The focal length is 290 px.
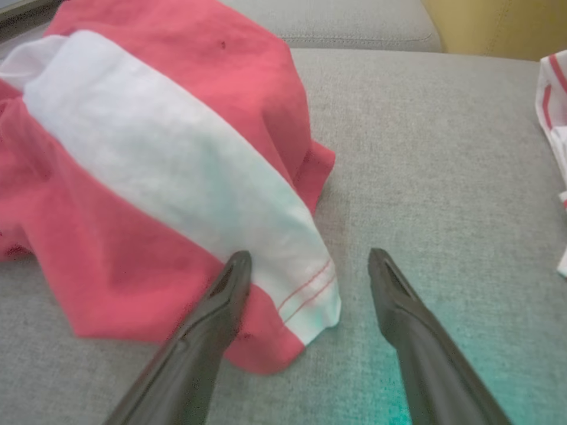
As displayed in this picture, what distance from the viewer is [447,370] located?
5.8cm

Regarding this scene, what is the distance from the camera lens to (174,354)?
2.61 inches

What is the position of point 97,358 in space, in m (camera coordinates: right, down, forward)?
(-0.068, 0.054, 0.106)

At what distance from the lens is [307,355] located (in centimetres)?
9.8

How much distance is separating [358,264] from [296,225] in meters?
0.038

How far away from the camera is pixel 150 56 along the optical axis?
10.5 centimetres

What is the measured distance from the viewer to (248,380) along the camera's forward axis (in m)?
0.096

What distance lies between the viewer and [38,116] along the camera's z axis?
0.101 meters

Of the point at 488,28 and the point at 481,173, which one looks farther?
the point at 488,28

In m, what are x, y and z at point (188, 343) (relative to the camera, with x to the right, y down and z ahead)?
(-0.023, 0.031, 0.069)

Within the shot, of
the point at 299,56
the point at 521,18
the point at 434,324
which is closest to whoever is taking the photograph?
the point at 434,324

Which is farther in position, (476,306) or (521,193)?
(521,193)

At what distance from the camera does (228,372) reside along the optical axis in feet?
0.322

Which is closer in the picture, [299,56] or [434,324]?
[434,324]

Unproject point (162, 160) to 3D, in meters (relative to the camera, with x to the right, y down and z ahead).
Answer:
(-0.036, -0.015, 0.092)

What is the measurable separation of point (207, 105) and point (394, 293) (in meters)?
0.080

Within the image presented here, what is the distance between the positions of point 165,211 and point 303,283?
51 mm

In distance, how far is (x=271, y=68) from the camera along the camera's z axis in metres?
0.116

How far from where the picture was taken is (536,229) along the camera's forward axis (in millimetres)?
120

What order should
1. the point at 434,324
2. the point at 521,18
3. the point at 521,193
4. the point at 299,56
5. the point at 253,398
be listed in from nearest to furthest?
1. the point at 434,324
2. the point at 253,398
3. the point at 521,193
4. the point at 299,56
5. the point at 521,18

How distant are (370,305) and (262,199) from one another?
5.7cm

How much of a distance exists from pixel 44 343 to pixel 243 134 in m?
0.111
